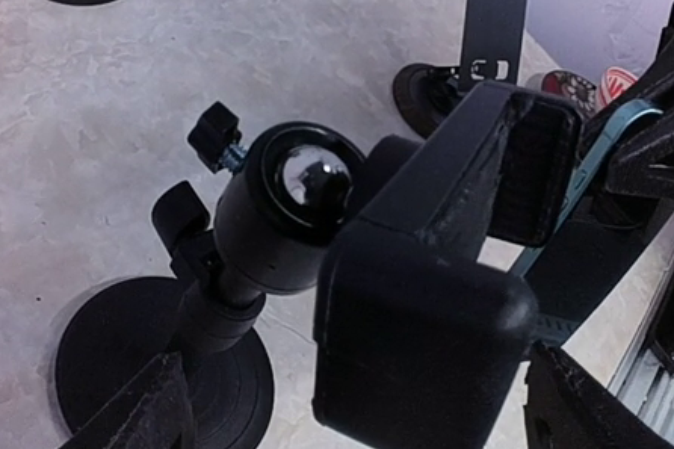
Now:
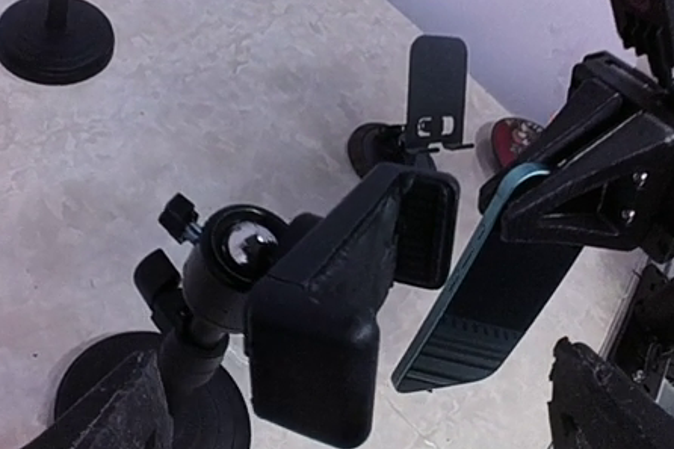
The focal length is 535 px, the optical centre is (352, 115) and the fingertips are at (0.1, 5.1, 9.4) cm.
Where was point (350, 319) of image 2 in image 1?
[501, 293]
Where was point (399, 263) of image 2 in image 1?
[496, 213]
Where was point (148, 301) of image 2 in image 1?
[168, 245]
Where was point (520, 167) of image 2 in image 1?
[630, 103]
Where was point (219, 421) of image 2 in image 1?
[240, 380]
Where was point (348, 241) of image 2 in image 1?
[467, 173]
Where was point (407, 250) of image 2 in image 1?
[509, 195]
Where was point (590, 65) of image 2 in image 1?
out of view
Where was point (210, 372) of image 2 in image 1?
[238, 336]
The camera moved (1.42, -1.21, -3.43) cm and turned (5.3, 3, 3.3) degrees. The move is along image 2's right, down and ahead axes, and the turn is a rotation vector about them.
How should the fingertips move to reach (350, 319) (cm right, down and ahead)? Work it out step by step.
Same point in image 1: (501, 293)
Lens distortion: significant, but it mostly cancels in the depth
Without the rotation = (501, 293) rotated by (-5.3, -3, -3.3) degrees = (487, 339)
Parallax in x = 487 − 350 = 137 px
Pixels from centre = 487 − 352 = 135 px
Depth = (focal length × move right − pixels from centre × move ahead) ÷ parallax = (535 × 1.42 − 135 × (-3.43)) ÷ 137 = (759.7 − (-463.05)) ÷ 137 = 1222.75 ÷ 137 = 8.9 cm
Right of the camera ≈ 0.0 cm
Down from the camera ≈ 3.6 cm
From the fingertips = (right, down, depth) − fingertips = (0.0, 3.6, 8.9) − (0.1, 5.1, 9.4) = (-0.1, -1.5, -0.5) cm
If I closed now, would that point be between the fingertips? maybe
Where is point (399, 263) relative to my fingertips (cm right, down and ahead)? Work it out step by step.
Same point in image 1: (496, 213)
Lens distortion: small
Without the rotation = (496, 213) rotated by (-5.3, -3, -3.3) degrees = (476, 256)
Parallax in x = 476 − 399 = 77 px
Pixels from centre = 476 − 352 = 124 px
Depth = (focal length × move right − pixels from centre × move ahead) ÷ parallax = (535 × 1.42 − 124 × (-3.43)) ÷ 77 = (759.7 − (-425.32)) ÷ 77 = 1185.02 ÷ 77 = 15.4 cm
Right of the camera ≈ 1.4 cm
Down from the camera ≈ 4.4 cm
From the fingertips = (right, down, depth) − fingertips = (1.4, 4.4, 15.4) − (0.1, 5.1, 9.4) = (1.3, -0.7, 6.0) cm
If I closed now, would that point be between the fingertips? no
